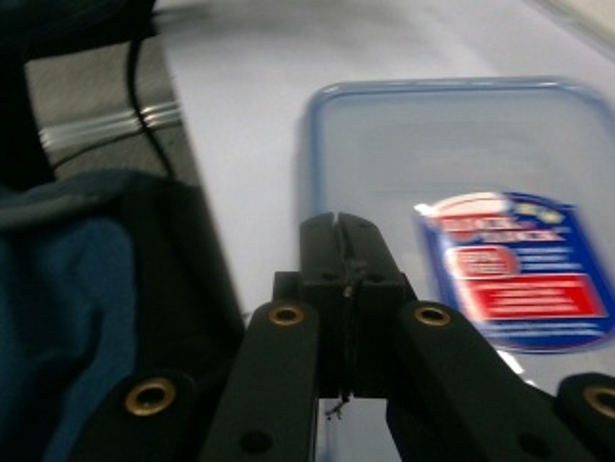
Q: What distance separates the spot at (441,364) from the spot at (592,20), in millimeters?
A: 357 millimeters
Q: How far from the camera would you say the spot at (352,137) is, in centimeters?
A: 26.3 centimeters
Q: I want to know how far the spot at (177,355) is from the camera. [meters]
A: 0.209 meters
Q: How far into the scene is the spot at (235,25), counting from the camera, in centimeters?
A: 34.3 centimeters
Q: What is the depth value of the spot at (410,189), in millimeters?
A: 237 millimeters
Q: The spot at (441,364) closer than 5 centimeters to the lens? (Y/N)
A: N
